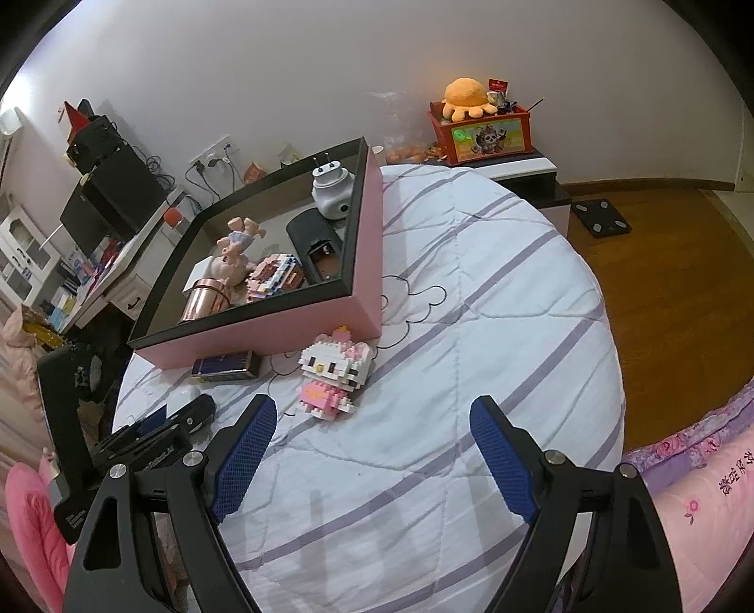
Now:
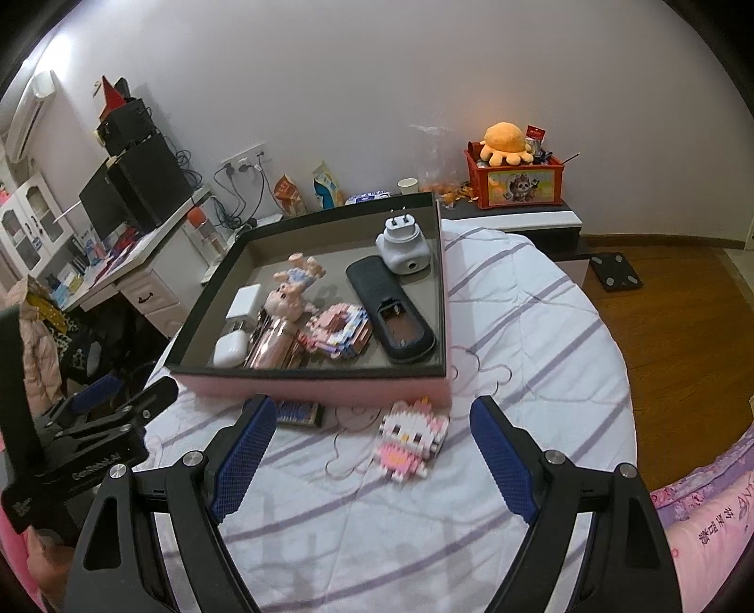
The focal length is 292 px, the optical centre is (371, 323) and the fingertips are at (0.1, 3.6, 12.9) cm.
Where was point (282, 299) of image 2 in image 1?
[223, 261]
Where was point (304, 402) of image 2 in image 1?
[241, 353]
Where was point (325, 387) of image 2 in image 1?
[248, 329]
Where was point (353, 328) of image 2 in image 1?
[281, 273]
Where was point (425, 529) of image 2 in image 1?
[353, 477]
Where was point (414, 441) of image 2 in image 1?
[329, 371]
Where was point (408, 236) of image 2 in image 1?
[335, 180]
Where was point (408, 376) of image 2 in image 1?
[316, 301]
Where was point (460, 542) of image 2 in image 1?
[393, 492]
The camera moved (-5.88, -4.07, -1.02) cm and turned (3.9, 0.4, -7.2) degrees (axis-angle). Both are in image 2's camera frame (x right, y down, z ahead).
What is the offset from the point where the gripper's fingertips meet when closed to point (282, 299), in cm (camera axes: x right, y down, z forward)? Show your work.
Same point in image 1: (223, 261)
Lens distortion: too large to triangulate
Estimated depth: about 28.9 cm
Right of the camera: about -9.2 cm
Down from the camera: about -2.5 cm
From the fingertips = (right, down, depth) - fingertips = (-9.2, -2.5, 28.9) - (0.1, 3.6, 12.9) = (-9.3, -6.1, 16.0) cm
If I closed now, would that point be between the fingertips? no
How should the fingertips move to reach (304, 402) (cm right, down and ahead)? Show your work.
Same point in image 1: (241, 353)
Lens distortion: too large to triangulate
Estimated depth: about 23.4 cm
Right of the camera: about -5.7 cm
Down from the camera: about 6.7 cm
From the fingertips = (right, down, depth) - fingertips = (-5.7, 6.7, 23.4) - (0.1, 3.6, 12.9) = (-5.8, 3.1, 10.5) cm
If I closed now, would that point be between the fingertips? no
